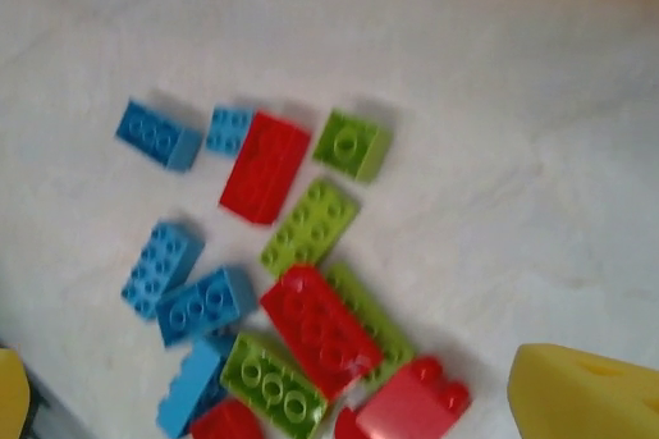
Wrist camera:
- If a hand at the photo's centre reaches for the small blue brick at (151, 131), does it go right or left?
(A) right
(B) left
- B
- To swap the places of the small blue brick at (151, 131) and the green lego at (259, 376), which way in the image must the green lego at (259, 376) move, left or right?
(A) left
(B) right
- A
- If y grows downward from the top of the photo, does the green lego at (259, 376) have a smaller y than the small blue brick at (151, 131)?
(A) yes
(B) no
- B
